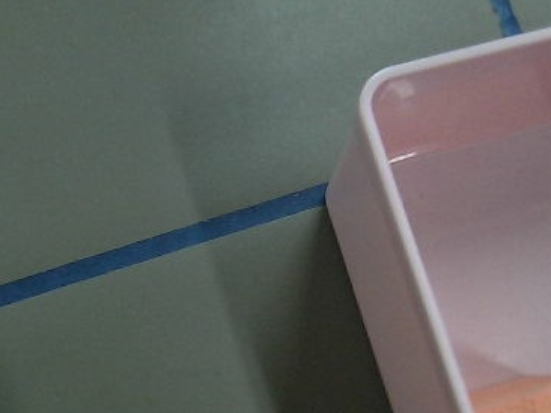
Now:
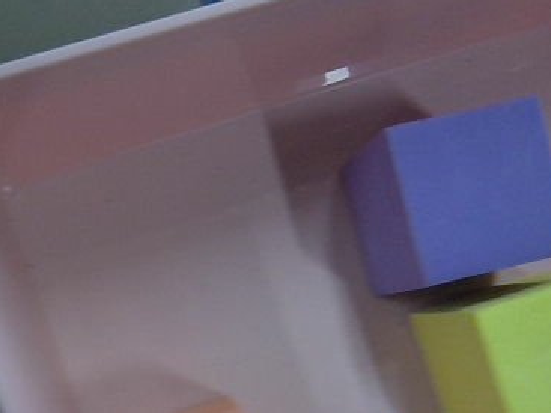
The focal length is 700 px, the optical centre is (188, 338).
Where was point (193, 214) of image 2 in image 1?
[496, 211]
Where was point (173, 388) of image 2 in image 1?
[477, 367]
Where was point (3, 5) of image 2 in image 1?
[330, 28]
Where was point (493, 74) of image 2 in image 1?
out of view
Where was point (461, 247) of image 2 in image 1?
out of view
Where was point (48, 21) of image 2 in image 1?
[369, 42]
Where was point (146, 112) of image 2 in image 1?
[486, 112]
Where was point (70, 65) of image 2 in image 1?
[493, 54]
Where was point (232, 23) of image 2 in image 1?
out of view
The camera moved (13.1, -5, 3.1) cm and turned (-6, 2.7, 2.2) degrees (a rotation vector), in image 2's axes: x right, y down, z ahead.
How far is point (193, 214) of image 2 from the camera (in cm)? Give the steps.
Match in image 1: (496, 211)
Lens distortion: small
Corrected for the turn = (496, 211) rotated by (6, -2.7, -2.2) degrees = (458, 125)
Disparity in x = 458 − 193 = 265 px
Pixels from centre = 458 − 188 = 270 px
Depth = (focal length × move right − pixels from centre × move ahead) ÷ disparity = (700 × 13.1 − 270 × 3.1) ÷ 265 = (9170 − 837) ÷ 265 = 8333 ÷ 265 = 31.4 cm
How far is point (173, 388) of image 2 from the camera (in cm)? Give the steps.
Match in image 1: (477, 367)
Lens distortion: small
Corrected for the turn = (477, 367) rotated by (6, -2.7, -2.2) degrees = (439, 283)
Disparity in x = 439 − 173 = 266 px
Pixels from centre = 439 − 188 = 251 px
Depth = (focal length × move right − pixels from centre × move ahead) ÷ disparity = (700 × 13.1 − 251 × 3.1) ÷ 266 = (9170 − 778.1) ÷ 266 = 8391.9 ÷ 266 = 31.5 cm
